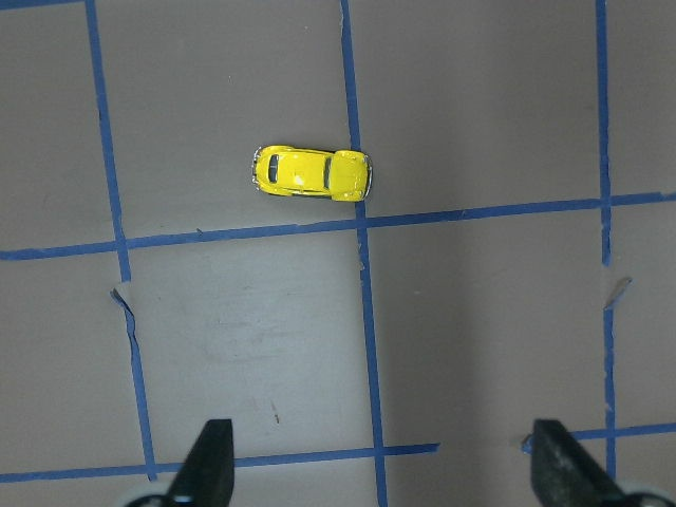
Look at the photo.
Q: Looking at this photo, what's the depth of pixel column 580, row 133? (in millimetres) Answer in JSON.
A: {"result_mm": 471}
Q: Compute the depth of pixel column 115, row 100 in camera coordinates. (in millimetres) Answer in JSON.
A: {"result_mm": 470}
Q: If I drew a straight line from pixel column 188, row 255 to pixel column 277, row 73, how long would it be? (in millimetres) Answer in JSON.
A: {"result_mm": 197}
Q: How far away from the viewer does pixel column 42, row 60 sit? (in millimetres) Answer in JSON.
A: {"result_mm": 466}
Q: quick q: pixel column 96, row 404 under 300 millimeters from the cam? Answer in JSON.
A: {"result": false}
